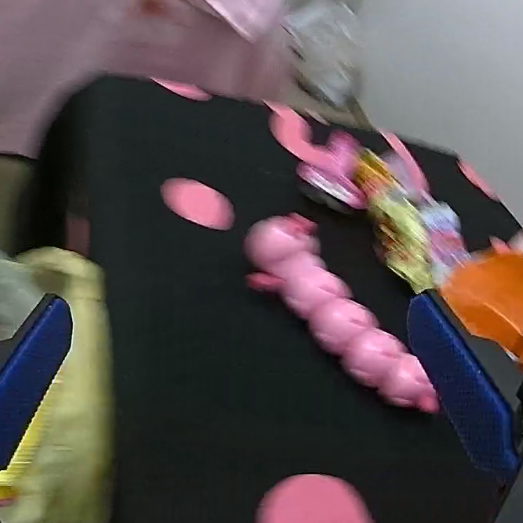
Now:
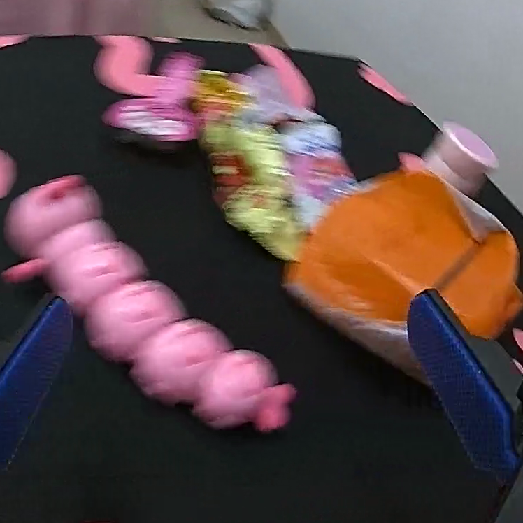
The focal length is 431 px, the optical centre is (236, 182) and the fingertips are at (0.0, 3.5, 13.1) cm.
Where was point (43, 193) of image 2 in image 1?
[277, 224]
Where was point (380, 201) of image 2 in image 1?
[487, 270]
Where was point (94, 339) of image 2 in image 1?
[315, 335]
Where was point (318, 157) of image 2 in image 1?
[445, 233]
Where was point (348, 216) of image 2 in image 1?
[466, 278]
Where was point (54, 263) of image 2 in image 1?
[287, 276]
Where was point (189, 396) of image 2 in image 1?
[378, 382]
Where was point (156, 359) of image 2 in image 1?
[360, 353]
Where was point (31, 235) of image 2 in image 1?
[269, 254]
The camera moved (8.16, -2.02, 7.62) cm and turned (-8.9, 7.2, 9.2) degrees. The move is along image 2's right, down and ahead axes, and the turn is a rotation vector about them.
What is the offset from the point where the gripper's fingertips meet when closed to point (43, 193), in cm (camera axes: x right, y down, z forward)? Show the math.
Match in image 1: (277, 224)
Lens distortion: too large to triangulate
Estimated depth ~ 17.3 cm
Right of the camera ~ -8.3 cm
Down from the camera ~ 0.5 cm
From the fingertips = (right, down, depth) - fingertips = (-8.3, 0.5, 17.3) - (0.0, 3.5, 13.1) = (-8.3, -3.0, 4.2) cm
If I closed now, would that point be between the fingertips? no
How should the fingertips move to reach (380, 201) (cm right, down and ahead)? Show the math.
Match in image 1: (487, 270)
Lens distortion: too large to triangulate
Estimated depth ~ 26.0 cm
Right of the camera ~ 9.1 cm
Down from the camera ~ 1.2 cm
From the fingertips = (right, down, depth) - fingertips = (9.1, 1.2, 26.0) - (0.0, 3.5, 13.1) = (9.1, -2.3, 12.9) cm
If I closed now, would that point be between the fingertips? no
